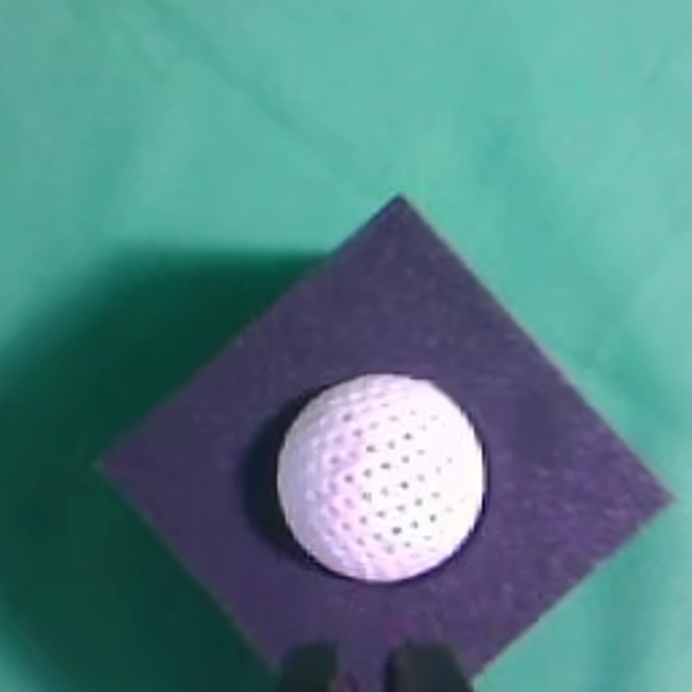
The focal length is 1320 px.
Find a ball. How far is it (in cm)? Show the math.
Position in the image: (381, 477)
Edge pixels: (278, 479), (486, 479)
Apparent span = 486 - 278 = 208 px
True span: about 4.1 cm
Distance from the camera = focal length * true span / apparent span = 1320 * 4.1 / 208 = 26.0 cm
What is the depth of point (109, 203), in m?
0.36
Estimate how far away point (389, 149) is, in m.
0.36
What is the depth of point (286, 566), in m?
0.27
